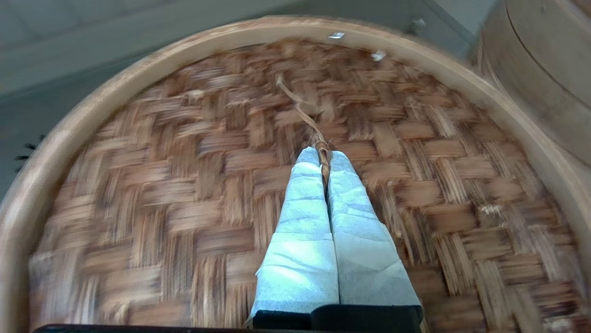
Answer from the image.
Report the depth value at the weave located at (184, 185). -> 0.145 m
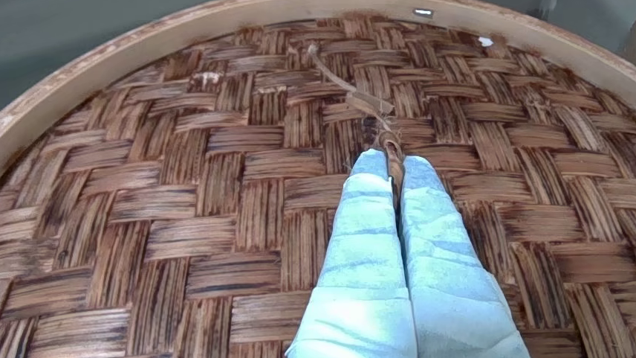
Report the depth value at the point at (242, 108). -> 0.198 m
